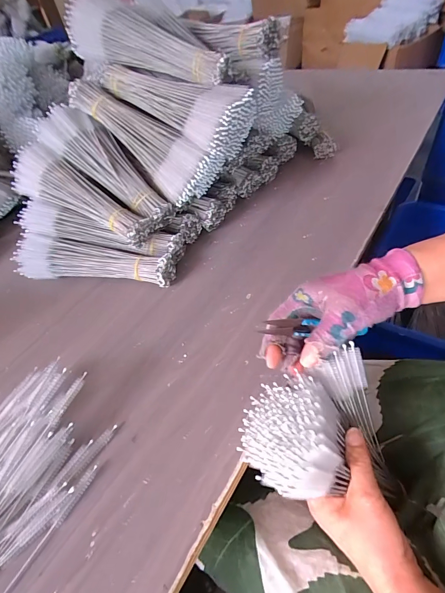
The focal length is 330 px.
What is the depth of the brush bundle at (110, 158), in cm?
49.8
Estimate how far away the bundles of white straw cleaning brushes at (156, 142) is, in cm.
50.2
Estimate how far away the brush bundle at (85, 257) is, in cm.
48.9
